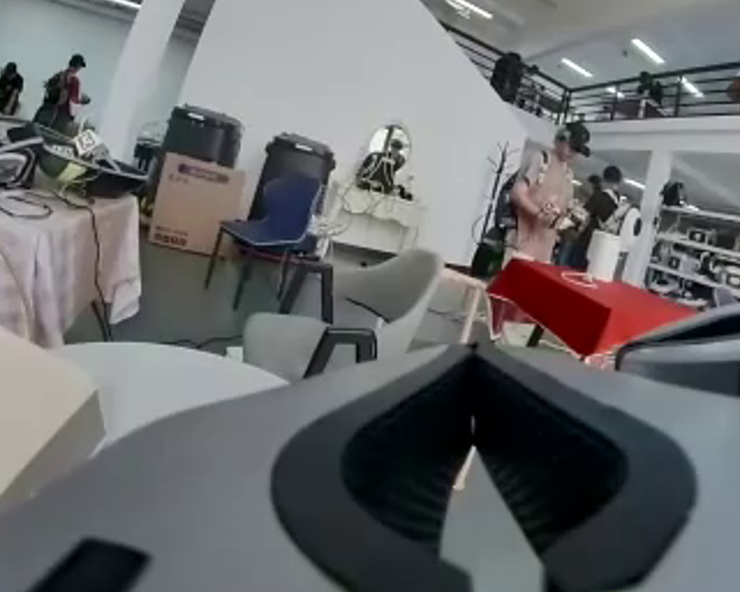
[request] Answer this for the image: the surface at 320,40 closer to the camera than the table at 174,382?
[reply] No.
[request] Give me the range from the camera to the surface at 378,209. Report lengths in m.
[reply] About 3.40 m.
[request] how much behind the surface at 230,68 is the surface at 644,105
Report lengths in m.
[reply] About 0.85 m.
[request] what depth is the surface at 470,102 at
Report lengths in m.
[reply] About 3.52 m.
